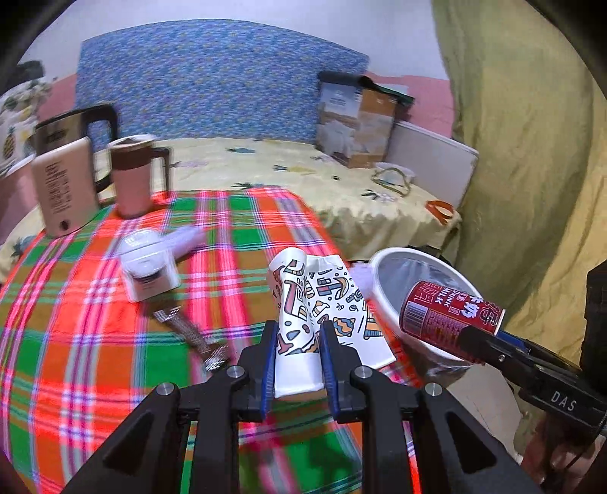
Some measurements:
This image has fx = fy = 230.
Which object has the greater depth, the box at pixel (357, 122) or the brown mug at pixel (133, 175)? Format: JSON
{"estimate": "box"}
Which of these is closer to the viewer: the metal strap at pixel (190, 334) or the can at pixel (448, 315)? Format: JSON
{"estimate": "can"}
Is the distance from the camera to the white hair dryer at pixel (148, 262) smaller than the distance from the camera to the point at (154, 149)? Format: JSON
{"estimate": true}
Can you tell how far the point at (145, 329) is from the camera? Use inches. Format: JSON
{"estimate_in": 7.0}
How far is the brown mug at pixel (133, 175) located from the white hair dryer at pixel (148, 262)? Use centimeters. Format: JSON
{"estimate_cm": 21.8}
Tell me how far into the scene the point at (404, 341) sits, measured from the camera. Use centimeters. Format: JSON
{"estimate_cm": 22.9}
